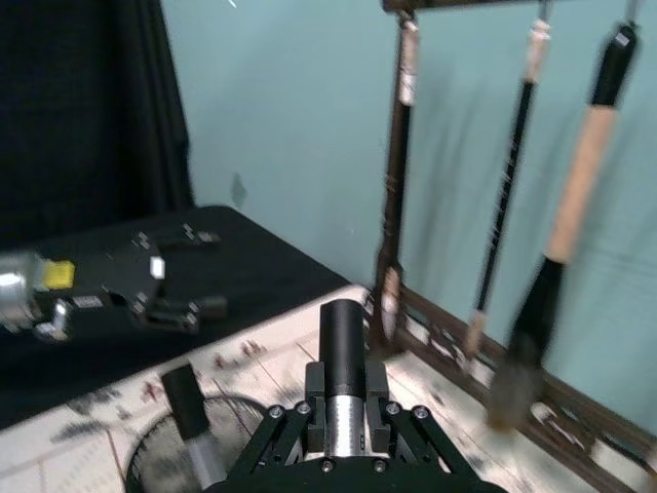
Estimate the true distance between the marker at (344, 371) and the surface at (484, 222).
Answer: Approx. 0.30 m.
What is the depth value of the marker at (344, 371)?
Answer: Approx. 0.16 m.
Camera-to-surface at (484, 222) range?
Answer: Approx. 0.41 m.
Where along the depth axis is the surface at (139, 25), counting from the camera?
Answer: Approx. 0.77 m.
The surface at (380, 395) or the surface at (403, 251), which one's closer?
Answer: The surface at (380, 395).
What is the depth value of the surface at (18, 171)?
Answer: Approx. 0.74 m.
